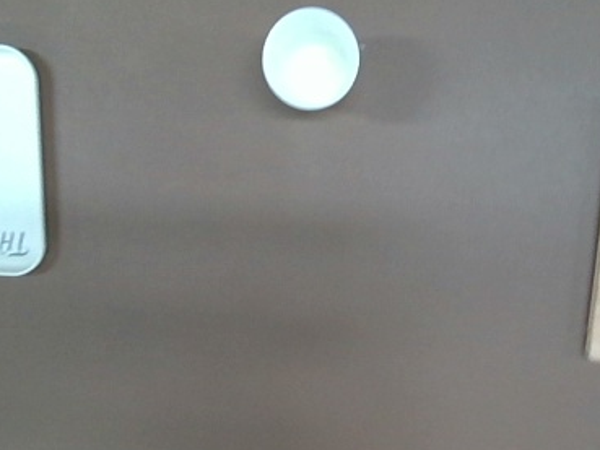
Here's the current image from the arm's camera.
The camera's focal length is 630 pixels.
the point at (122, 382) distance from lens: 648 mm
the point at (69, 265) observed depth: 648 mm
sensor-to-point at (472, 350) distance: 581 mm
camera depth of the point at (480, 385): 582 mm
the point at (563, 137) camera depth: 552 mm
